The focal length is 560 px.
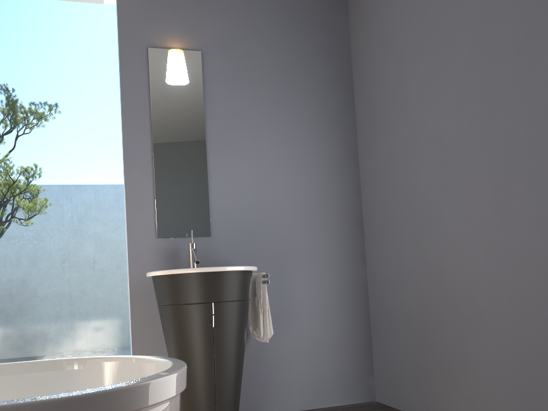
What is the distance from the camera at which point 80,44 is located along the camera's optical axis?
12.5 ft

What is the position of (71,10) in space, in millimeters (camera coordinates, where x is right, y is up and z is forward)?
(-1343, 1287, 3812)

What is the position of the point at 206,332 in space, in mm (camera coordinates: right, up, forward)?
(-363, -684, 2977)

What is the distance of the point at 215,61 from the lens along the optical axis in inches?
155

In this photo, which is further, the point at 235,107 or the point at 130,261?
the point at 235,107

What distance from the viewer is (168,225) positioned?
3.64 m

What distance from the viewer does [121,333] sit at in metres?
3.57

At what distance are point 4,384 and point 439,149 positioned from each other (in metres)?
2.46

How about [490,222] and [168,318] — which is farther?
[168,318]

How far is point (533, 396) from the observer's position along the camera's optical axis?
8.13ft

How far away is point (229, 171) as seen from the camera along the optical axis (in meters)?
3.84

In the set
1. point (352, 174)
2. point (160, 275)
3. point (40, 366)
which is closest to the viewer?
point (40, 366)

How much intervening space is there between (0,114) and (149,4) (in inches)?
47.7

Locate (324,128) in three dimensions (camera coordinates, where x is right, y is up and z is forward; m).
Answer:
(0.36, 0.55, 4.10)

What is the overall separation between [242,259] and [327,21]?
1.88 metres

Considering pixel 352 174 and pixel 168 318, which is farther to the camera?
pixel 352 174

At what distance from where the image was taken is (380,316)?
3835 mm

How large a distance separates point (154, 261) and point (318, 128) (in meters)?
1.50

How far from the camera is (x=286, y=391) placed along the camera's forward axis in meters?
3.71

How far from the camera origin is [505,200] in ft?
8.78

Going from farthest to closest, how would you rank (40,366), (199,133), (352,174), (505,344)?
(352,174) → (199,133) → (505,344) → (40,366)

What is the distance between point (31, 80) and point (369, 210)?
241 centimetres

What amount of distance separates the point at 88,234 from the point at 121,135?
701 mm
